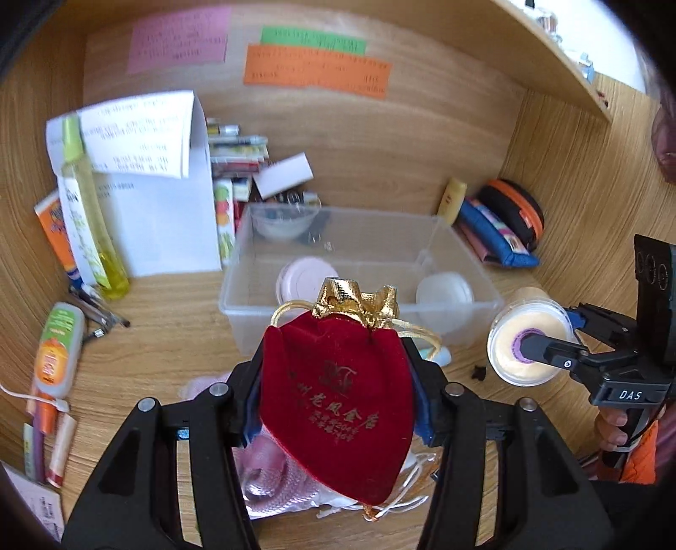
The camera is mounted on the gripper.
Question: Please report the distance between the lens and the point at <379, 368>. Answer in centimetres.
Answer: 9.8 cm

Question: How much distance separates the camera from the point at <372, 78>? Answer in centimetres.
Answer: 30.3 cm

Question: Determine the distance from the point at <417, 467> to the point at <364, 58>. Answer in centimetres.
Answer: 48.3 cm

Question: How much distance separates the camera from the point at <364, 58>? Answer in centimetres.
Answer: 27.7 cm

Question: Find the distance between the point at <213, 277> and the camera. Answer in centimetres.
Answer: 29.2 cm

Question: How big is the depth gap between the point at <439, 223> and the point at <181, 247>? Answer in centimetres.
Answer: 6.6 cm

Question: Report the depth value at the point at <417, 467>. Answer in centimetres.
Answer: 16.4 cm

